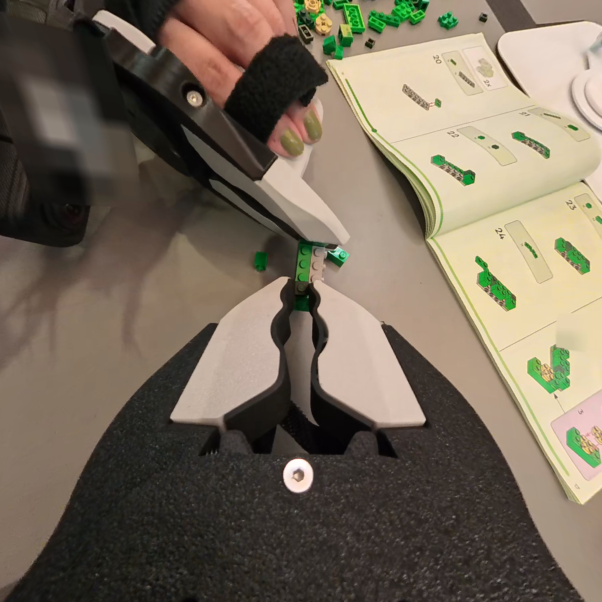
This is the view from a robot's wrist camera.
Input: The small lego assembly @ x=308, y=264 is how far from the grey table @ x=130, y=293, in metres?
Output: 0.117 meters
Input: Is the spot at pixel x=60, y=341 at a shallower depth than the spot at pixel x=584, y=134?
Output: Yes
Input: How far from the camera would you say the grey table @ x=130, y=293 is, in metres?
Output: 0.164 meters
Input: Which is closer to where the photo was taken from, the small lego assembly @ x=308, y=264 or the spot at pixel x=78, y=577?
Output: The spot at pixel x=78, y=577
